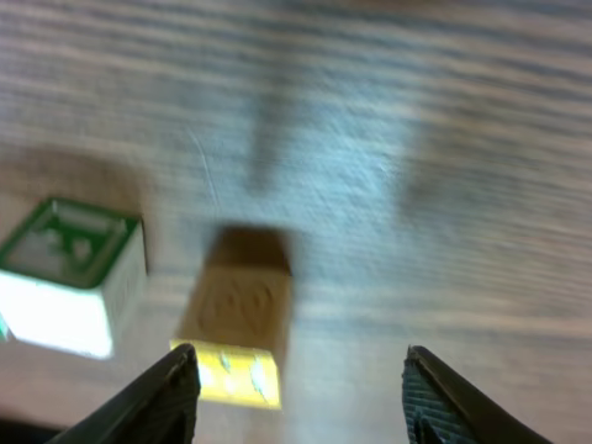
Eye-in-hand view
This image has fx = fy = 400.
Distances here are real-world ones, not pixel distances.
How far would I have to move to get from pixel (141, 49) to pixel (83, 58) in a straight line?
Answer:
Approximately 14 mm.
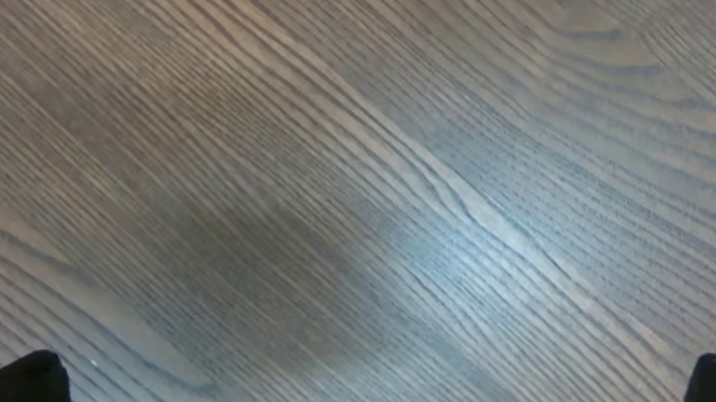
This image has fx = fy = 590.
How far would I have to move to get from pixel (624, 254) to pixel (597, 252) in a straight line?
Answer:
Approximately 16 mm.
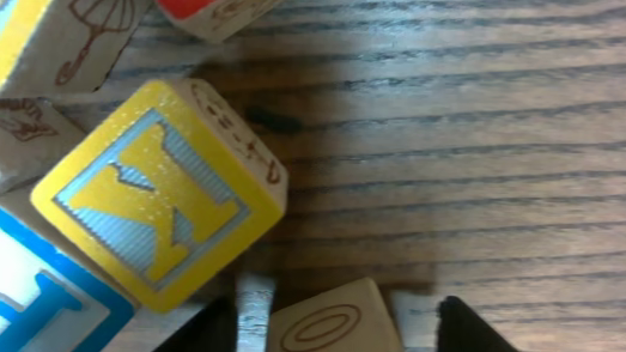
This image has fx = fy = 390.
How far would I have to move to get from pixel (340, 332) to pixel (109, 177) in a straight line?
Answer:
Approximately 57 mm.
